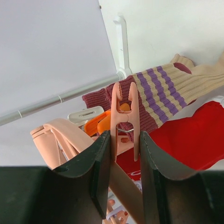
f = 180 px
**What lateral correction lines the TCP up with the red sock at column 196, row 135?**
104 mm to the right

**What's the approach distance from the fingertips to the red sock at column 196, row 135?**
65 mm

